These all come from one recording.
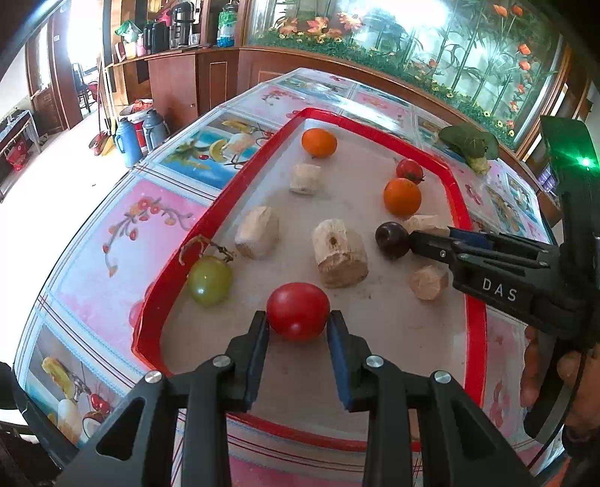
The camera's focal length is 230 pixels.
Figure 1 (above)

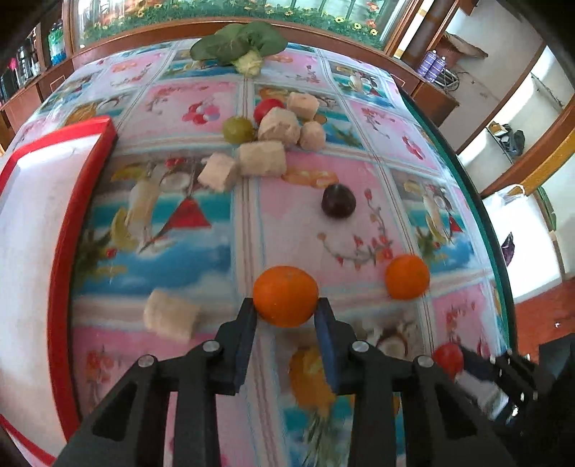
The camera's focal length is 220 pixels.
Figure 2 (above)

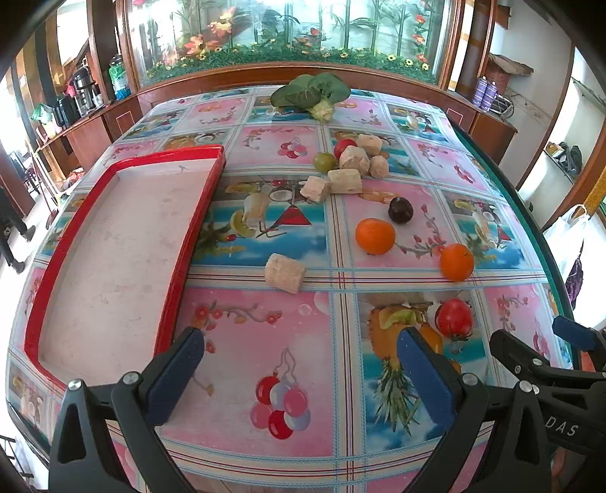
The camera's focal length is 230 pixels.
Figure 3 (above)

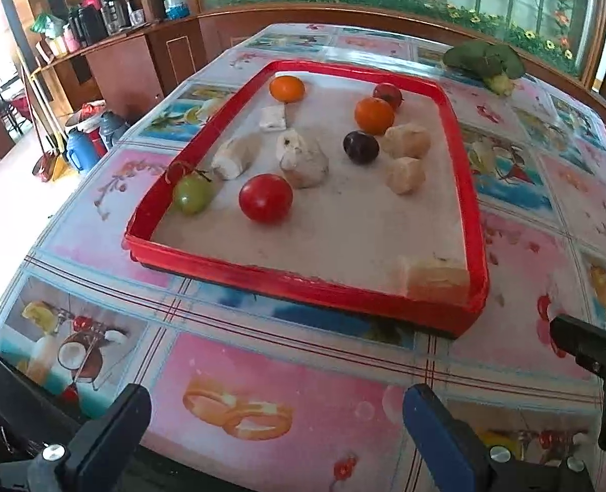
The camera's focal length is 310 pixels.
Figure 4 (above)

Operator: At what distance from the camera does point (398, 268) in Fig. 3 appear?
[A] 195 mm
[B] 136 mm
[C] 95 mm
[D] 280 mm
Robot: A
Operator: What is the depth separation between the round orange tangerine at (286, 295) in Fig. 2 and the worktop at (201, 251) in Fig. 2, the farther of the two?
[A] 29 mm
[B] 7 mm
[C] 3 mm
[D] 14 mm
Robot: A
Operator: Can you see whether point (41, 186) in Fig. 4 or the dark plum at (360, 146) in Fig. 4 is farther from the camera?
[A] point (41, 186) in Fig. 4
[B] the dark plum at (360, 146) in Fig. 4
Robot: A
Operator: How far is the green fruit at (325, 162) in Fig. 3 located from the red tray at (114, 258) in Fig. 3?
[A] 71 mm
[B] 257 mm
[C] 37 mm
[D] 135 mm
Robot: B
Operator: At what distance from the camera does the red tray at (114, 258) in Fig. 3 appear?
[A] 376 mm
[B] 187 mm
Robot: B
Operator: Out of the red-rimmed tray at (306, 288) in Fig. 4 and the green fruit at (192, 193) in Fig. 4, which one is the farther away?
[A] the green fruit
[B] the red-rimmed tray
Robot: A
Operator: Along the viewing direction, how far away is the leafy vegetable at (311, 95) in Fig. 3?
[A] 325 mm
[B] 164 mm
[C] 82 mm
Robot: A
